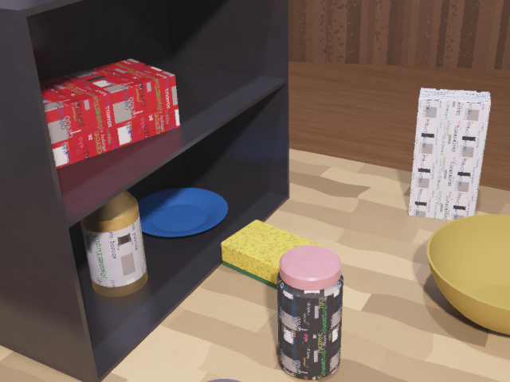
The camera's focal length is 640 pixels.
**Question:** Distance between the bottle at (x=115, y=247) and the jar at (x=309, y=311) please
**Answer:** Approximately 0.259 m.

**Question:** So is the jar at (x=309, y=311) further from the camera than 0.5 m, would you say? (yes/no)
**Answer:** Yes.

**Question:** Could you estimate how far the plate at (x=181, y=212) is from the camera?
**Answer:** Approximately 0.948 m.

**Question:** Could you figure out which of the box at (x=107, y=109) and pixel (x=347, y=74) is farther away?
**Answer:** Pixel (x=347, y=74).

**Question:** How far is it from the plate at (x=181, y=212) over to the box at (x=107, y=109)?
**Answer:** Approximately 0.293 m.

